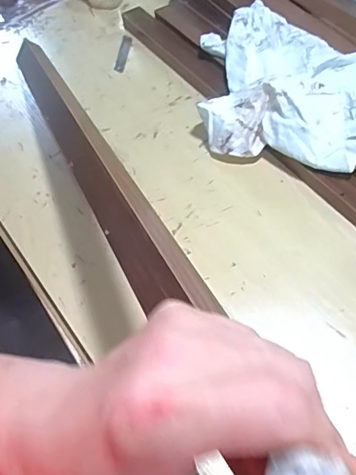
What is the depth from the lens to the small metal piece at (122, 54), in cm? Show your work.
Edges: (129, 36), (117, 72)
Real span parallel to the image plane ≈ 6.5 cm
Apparent span = √((129 − 117)² + (72 − 36)²) = 38 px
Focal length ≈ 450 px
Depth = focal length × real span / apparent span = 450 × 6.5 / 38 = 77.0 cm
